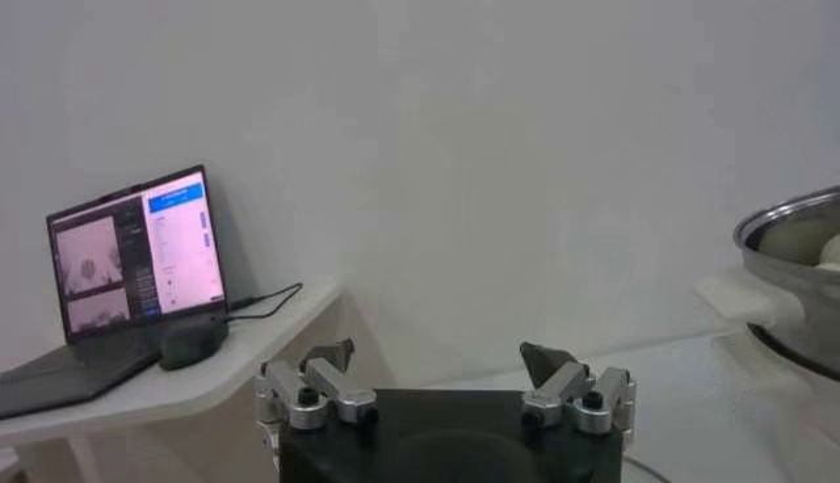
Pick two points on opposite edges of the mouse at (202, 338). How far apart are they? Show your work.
True span ≈ 8.1 cm
Edge pixels: (160, 353), (228, 330)
Span in pixels = √((228 - 160)² + (353 - 330)²) = 72 px
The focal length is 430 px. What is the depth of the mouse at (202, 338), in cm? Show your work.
Distance from the camera = focal length × true span / span in pixels = 430 × 8.1 / 72 = 48.4 cm
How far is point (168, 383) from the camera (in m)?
0.44
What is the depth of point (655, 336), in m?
0.62
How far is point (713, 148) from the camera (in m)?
0.57
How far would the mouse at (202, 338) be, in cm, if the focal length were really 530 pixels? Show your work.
Distance from the camera = focal length × true span / span in pixels = 530 × 8.1 / 72 = 59.6 cm
